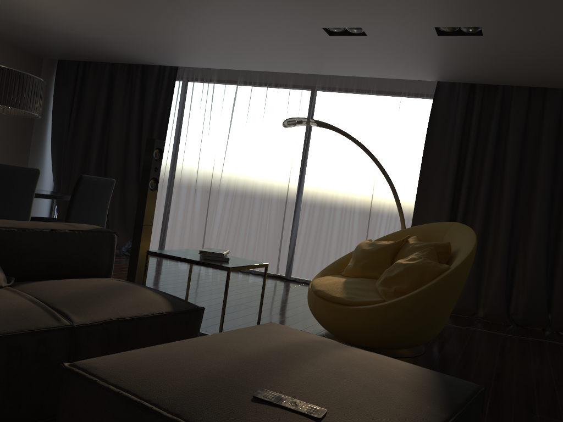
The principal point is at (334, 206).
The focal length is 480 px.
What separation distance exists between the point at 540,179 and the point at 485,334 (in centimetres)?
171

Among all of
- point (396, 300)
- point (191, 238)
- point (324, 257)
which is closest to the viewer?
point (396, 300)

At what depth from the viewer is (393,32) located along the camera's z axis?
13.2 ft

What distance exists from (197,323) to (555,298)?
13.1ft

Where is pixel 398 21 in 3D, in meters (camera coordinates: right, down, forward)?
(0.50, -1.45, 3.79)

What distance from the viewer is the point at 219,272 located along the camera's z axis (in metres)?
6.01

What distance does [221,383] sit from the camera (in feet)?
4.58

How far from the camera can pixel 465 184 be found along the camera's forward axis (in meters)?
5.22

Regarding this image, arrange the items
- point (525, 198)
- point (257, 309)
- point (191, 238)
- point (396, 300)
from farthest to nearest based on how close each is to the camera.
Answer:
point (191, 238) > point (525, 198) > point (257, 309) > point (396, 300)

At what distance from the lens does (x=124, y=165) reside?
667 centimetres

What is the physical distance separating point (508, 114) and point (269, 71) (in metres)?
3.05

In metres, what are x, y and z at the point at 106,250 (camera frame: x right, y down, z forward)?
(-1.33, 0.26, 2.81)

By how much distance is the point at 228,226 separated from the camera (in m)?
6.36

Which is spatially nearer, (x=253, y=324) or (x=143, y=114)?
(x=253, y=324)

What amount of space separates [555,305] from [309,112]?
3618 millimetres

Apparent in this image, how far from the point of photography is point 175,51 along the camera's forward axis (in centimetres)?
549

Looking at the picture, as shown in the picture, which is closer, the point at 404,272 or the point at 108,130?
the point at 404,272

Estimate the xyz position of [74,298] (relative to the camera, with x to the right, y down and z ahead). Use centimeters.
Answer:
(-112, 40, 208)

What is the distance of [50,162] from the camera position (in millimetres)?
7105

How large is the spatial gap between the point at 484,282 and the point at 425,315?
2426mm

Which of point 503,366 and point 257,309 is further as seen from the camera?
point 257,309

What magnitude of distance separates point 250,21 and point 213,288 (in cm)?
260

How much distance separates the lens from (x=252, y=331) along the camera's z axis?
6.70 ft
